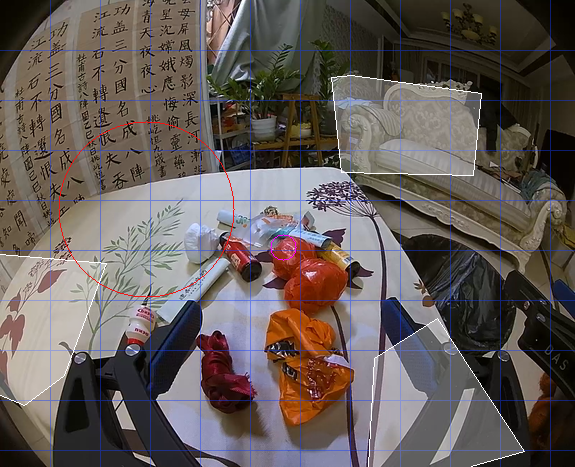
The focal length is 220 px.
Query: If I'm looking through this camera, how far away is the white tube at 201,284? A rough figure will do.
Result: 20 centimetres
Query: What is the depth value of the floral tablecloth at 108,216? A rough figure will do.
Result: 34 centimetres
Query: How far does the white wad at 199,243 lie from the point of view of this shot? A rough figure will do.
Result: 22 centimetres
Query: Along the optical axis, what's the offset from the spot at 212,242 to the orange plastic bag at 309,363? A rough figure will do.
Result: -11 centimetres
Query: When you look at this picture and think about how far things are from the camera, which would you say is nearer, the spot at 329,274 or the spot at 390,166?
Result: the spot at 329,274
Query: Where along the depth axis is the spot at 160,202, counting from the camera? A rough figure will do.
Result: 36 centimetres
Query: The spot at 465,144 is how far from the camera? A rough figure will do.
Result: 132 centimetres
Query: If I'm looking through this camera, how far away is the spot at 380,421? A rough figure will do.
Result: 11 centimetres
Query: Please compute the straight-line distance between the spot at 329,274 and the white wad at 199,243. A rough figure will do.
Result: 14 centimetres
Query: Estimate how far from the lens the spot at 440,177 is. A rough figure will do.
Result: 116 centimetres
